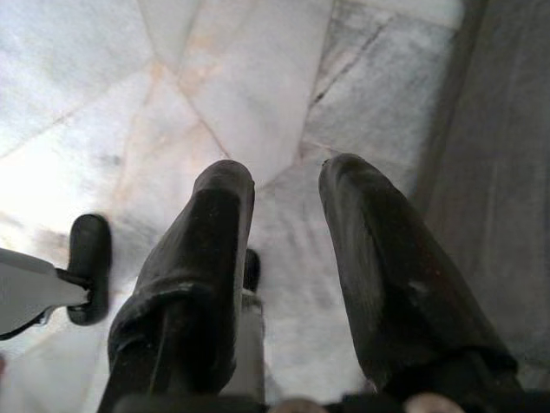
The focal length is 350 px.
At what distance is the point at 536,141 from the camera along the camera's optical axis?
0.308 metres

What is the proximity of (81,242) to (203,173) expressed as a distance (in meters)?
0.615

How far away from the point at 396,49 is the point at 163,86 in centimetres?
45.3

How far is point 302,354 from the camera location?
66.4 centimetres

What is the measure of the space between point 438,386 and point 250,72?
661 mm

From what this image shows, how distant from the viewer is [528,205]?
0.305m

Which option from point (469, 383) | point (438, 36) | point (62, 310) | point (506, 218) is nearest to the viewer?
point (469, 383)

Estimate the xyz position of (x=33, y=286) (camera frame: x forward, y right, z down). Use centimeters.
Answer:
(46.4, -31.8, 10.6)

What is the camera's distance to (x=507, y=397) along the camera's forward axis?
0.200 ft

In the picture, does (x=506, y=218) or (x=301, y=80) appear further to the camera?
(x=301, y=80)

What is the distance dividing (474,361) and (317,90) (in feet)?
2.147

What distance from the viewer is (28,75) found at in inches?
25.03

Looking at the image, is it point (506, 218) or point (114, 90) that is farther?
point (114, 90)

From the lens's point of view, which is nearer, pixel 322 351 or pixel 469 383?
pixel 469 383

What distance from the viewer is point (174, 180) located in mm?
648

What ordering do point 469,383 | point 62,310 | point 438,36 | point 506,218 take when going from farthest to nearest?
1. point 438,36
2. point 62,310
3. point 506,218
4. point 469,383

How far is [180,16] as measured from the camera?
65.3 centimetres

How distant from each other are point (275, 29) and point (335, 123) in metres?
0.212

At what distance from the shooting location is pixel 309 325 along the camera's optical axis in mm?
665

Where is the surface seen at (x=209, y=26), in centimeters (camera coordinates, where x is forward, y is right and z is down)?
(65.6, -12.3, -33.7)

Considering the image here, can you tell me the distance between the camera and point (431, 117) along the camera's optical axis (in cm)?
68.8

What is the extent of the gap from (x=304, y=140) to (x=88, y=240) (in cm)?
42.6

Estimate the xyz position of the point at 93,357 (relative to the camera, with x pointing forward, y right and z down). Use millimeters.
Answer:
(635, -327, 272)
